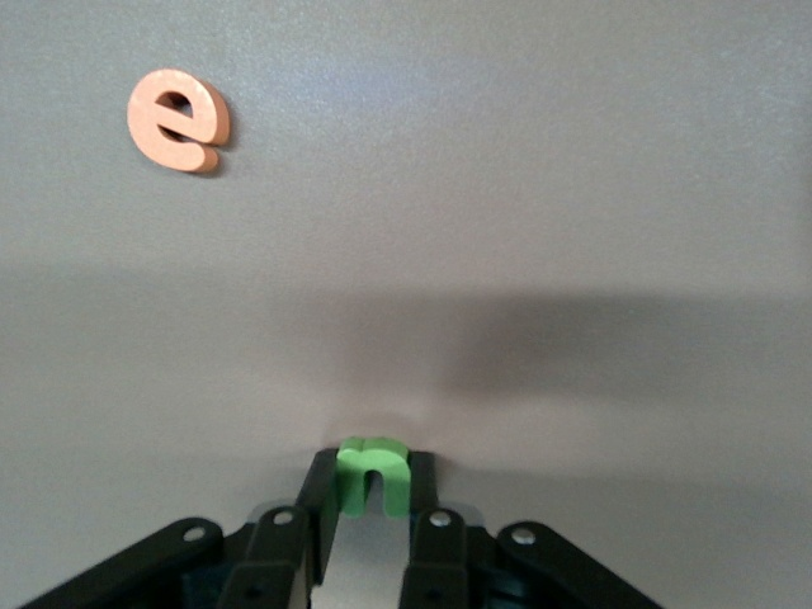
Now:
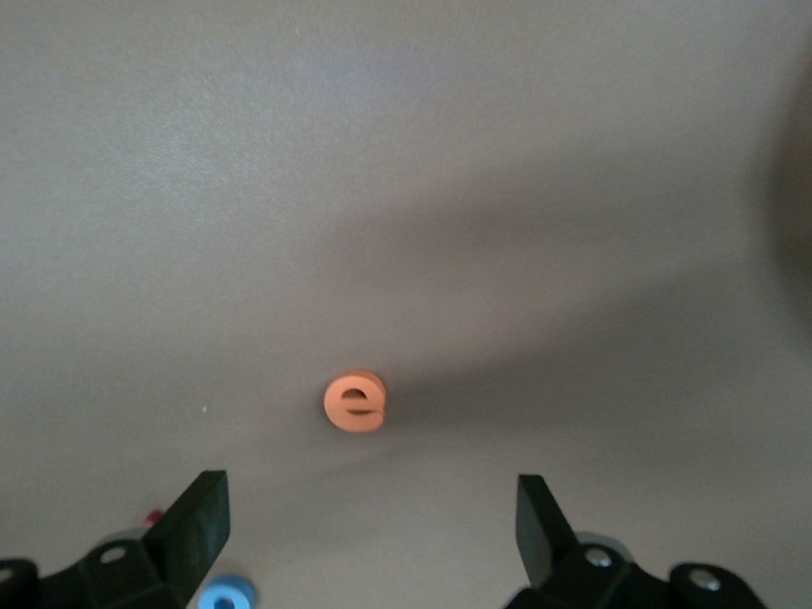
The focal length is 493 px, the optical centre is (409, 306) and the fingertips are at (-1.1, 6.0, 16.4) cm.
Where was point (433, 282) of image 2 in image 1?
out of view
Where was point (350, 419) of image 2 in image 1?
[158, 141]
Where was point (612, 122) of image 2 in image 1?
out of view
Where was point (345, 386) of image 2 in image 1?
[166, 82]
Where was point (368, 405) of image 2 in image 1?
[189, 127]
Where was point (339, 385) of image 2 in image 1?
[157, 77]
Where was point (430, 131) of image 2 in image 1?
out of view
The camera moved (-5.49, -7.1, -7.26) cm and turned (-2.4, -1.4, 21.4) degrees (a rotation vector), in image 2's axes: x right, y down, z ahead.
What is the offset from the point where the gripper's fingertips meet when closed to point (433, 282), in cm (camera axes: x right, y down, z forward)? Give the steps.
Match in image 1: out of view, so can't triangulate
Depth ≈ 19.9 cm
Right of the camera = (x − centre x) × depth / focal length = (433 − 409) × 19.9 / 493 = 1.0 cm
Down from the camera = (y − centre y) × depth / focal length = (282 − 306) × 19.9 / 493 = -1.0 cm
Offset = (right, down, depth) − fingertips = (1.0, -1.0, 19.9) − (-1.1, 6.0, 16.4) = (2.1, -7.0, 3.5) cm
Would closing now pinch that exact spot? no
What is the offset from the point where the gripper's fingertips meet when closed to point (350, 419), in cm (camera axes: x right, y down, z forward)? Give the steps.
Match in image 1: (158, 141)
Lens distortion: small
With the camera's turn undone = (158, 141) rotated by (2.4, 1.4, -21.4) degrees = (124, 222)
Shift in x = 124 − 350 = -226 px
Pixels from centre = 124 − 409 = -285 px
Depth = (focal length × move right − pixels from centre × move ahead) / shift = (493 × (-5.49) − (-285) × (-7.26)) / (-226) = (-2706.57 − 2069.1) / (-226) = -4775.67 / (-226) = 21.1 cm
Right of the camera = (x − centre x) × depth / focal length = (350 − 409) × 21.1 / 493 = -2.5 cm
Down from the camera = (y − centre y) × depth / focal length = (419 − 306) × 21.1 / 493 = 4.8 cm
Offset = (right, down, depth) − fingertips = (-2.5, 4.8, 21.1) − (-1.1, 6.0, 16.4) = (-1.4, -1.2, 4.7) cm
Would closing now pinch that exact spot? no
